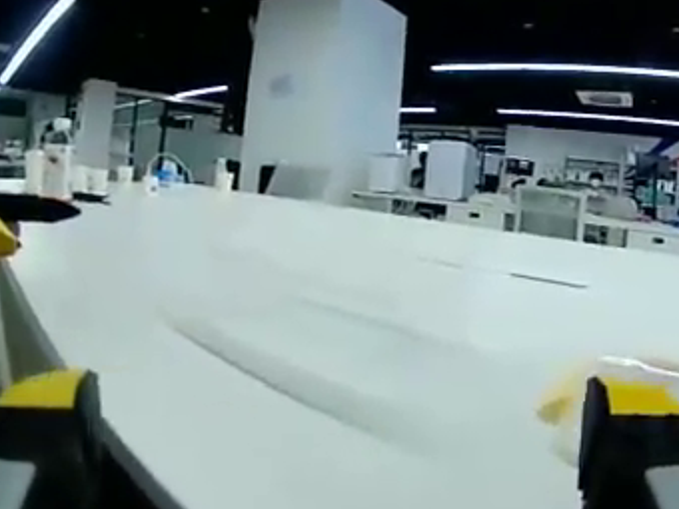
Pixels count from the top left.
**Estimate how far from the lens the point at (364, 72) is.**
about 137.1 in

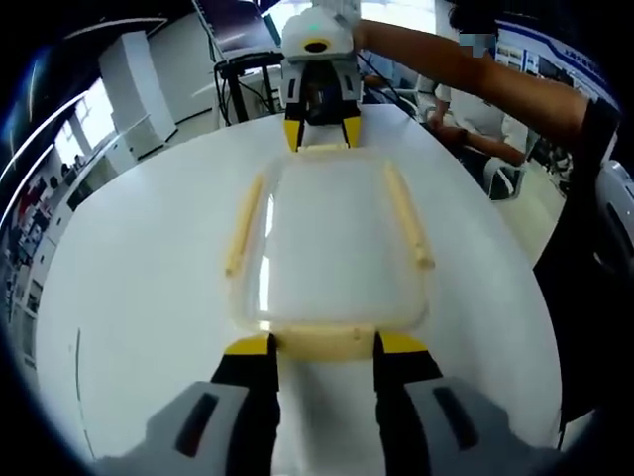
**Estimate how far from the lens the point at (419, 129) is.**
about 11.8 in

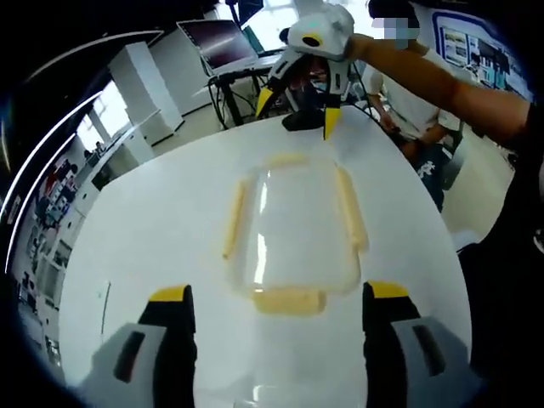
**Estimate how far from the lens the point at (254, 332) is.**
about 5.6 in

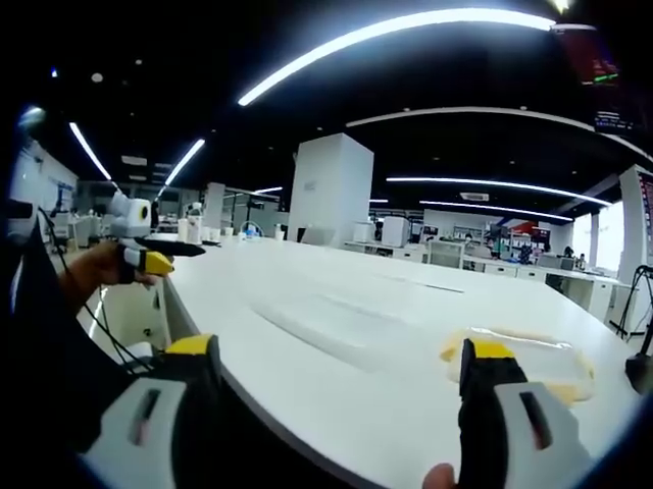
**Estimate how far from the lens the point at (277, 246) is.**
about 52.6 in

